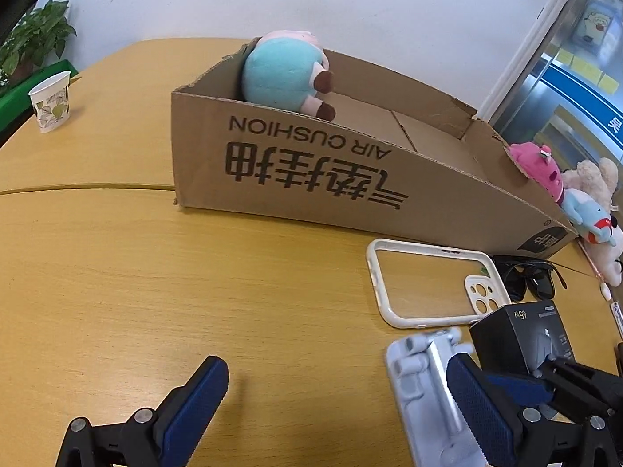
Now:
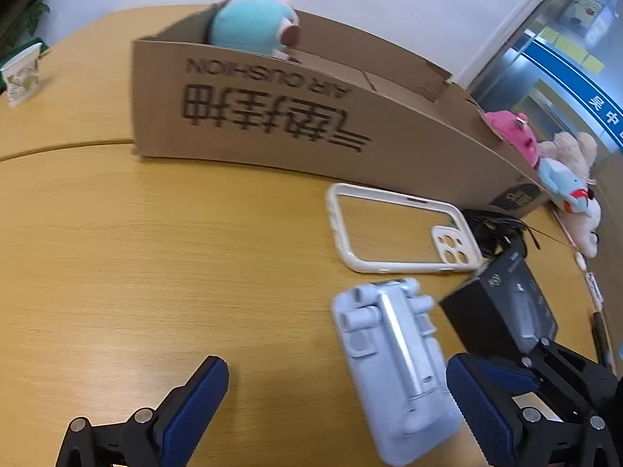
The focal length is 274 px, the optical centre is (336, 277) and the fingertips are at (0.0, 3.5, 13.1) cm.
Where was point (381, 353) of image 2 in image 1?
[427, 395]
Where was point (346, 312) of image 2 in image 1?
[399, 359]
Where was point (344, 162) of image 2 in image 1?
[383, 218]
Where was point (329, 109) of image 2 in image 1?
[369, 169]
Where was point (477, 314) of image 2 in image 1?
[500, 345]
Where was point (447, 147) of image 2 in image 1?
[478, 201]
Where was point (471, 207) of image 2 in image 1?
[501, 253]
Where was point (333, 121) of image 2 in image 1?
[374, 181]
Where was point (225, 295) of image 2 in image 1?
[268, 351]
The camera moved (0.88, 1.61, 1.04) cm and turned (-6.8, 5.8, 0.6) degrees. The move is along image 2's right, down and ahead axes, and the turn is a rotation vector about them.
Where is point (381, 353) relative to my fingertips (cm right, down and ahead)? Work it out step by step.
In image 1: (427, 395)
Lens distortion: too large to triangulate
Depth ≈ 14.8 cm
Right of the camera = (x - centre x) * depth / focal length = (381 - 336) * 14.8 / 274 = 2.4 cm
Down from the camera = (y - centre y) * depth / focal length = (353 - 277) * 14.8 / 274 = 4.1 cm
Offset = (right, down, depth) - fingertips = (2.4, 4.1, 14.8) - (0.0, 3.5, 13.1) = (2.4, 0.6, 1.7) cm
If I closed now, would that point be between the fingertips? maybe
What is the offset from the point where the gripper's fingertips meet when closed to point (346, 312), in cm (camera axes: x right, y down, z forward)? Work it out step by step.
In image 1: (399, 359)
Lens distortion: too large to triangulate
Depth ≈ 15.6 cm
Right of the camera = (x - centre x) * depth / focal length = (346 - 336) * 15.6 / 274 = 0.6 cm
Down from the camera = (y - centre y) * depth / focal length = (312 - 277) * 15.6 / 274 = 2.0 cm
Offset = (right, down, depth) - fingertips = (0.6, 2.0, 15.6) - (0.0, 3.5, 13.1) = (0.6, -1.5, 2.5) cm
If I closed now, would that point be between the fingertips? no
